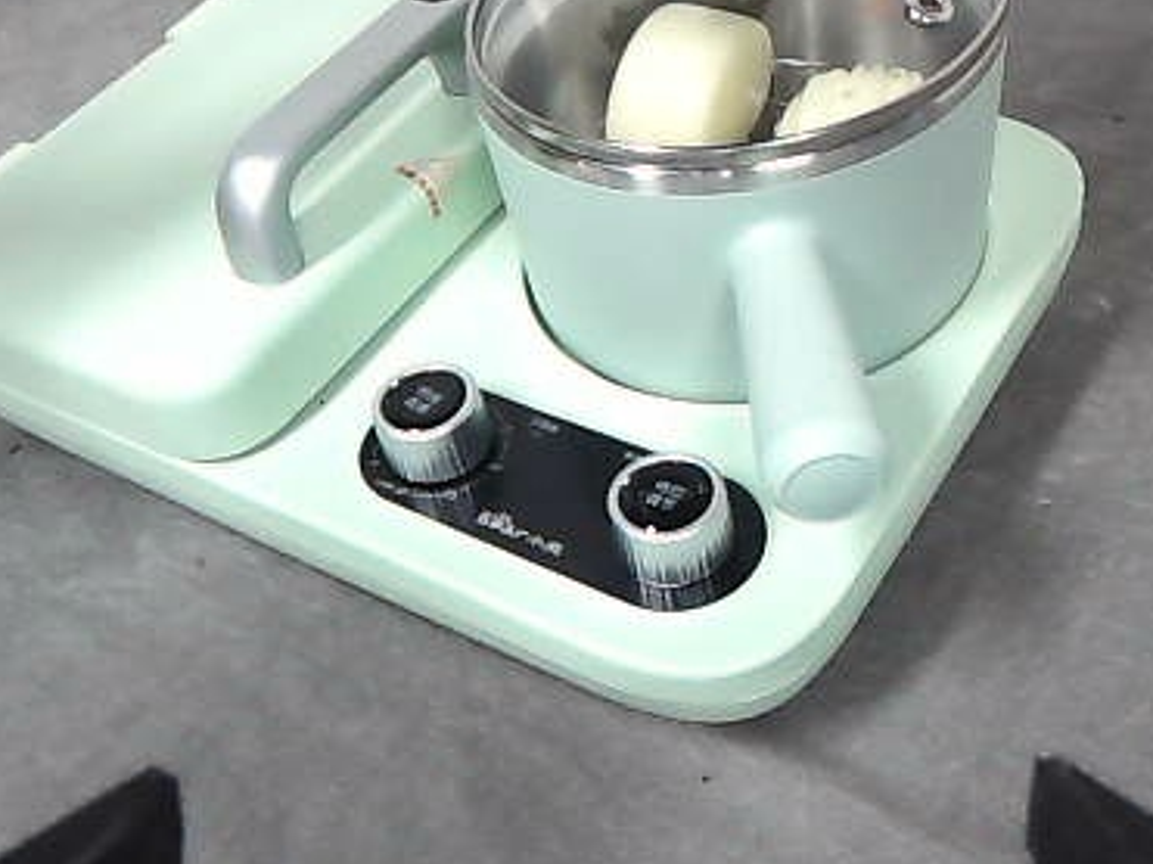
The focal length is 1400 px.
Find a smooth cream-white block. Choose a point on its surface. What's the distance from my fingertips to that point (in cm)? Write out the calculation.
Where the fingertips would meet: at (614, 810), depth ≈ 12.3 cm
Smooth cream-white block: at (691, 82), depth ≈ 42.3 cm
Ahead = object depth - fingertip depth = 42.3 - 12.3 = 30.0 cm
Right of the fingertips ≈ 2.6 cm
Down from the fingertips ≈ -14.8 cm
Total distance = √(ahead² + right² + down²) = √(30.0² + 2.6² + (-14.8)²) = 33.6 cm
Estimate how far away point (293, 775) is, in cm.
42.7
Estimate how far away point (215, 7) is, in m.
0.574
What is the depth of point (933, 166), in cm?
38.3
